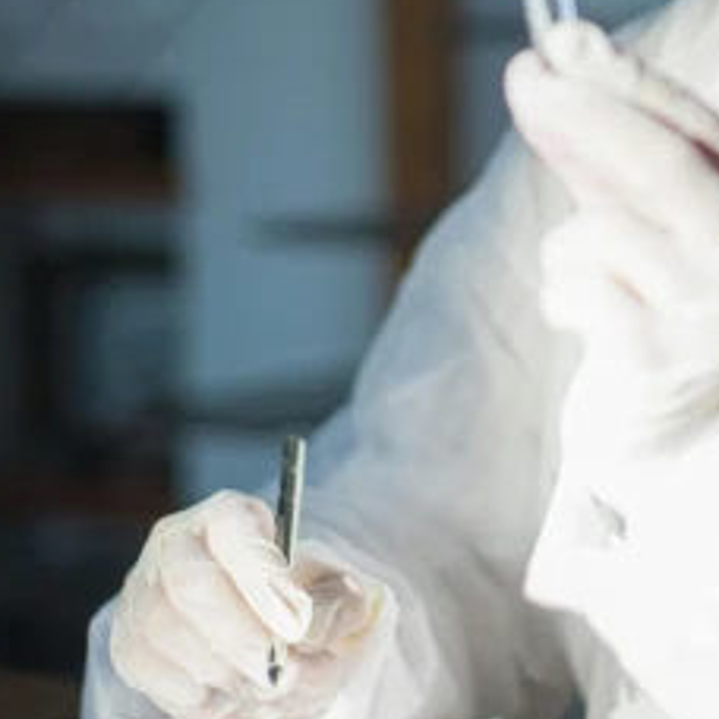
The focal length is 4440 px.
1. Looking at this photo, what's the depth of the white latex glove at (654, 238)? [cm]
It's roughly 146 cm from the lens.
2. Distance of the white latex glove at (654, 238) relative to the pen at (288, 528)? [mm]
roughly 186 mm
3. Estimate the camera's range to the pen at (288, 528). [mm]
About 1548 mm.
